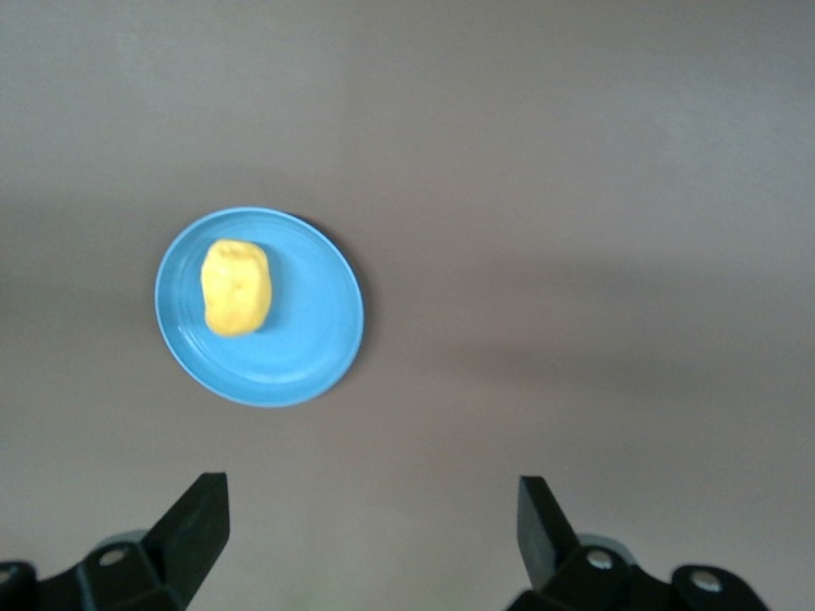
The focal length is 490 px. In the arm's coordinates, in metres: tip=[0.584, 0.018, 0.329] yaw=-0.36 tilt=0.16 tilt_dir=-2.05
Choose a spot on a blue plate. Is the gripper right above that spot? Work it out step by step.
Blue plate: at (278, 365)
Spot straight below the gripper: (402, 276)
Error right in the image ≈ -0.128 m
Error up in the image ≈ -0.091 m
Image right, in the arm's axes = (cos(yaw), sin(yaw)) = (cos(-0.36), sin(-0.36)) = (0.936, -0.352)
Image up, in the arm's axes = (-sin(yaw), cos(yaw)) = (0.352, 0.936)
Move = error right × image right + error up × image up = -0.128 × (0.936, -0.352) + (-0.091) × (0.352, 0.936) = (-0.152, -0.040) m
New position = tip + move = (0.584, 0.018) + (-0.152, -0.040) = (0.432, -0.022) m
Length of the move = √((-0.152)² + (-0.040)²) = 0.157 m
Lined up (within 0.02 m)? 0.157 ≥ 0.02, so no
